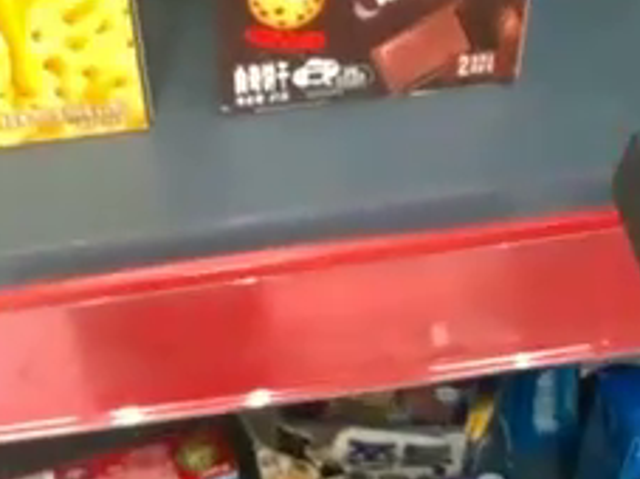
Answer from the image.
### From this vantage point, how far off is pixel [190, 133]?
27.0 centimetres

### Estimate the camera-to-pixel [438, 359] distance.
24.8 centimetres

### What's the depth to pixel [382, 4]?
25.9 centimetres

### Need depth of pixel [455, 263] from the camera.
24.3 centimetres

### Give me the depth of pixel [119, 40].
24.7 centimetres

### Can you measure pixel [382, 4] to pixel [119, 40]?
7.3 centimetres

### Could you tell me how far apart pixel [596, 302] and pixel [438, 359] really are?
4.3 centimetres

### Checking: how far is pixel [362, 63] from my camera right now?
27.2 centimetres

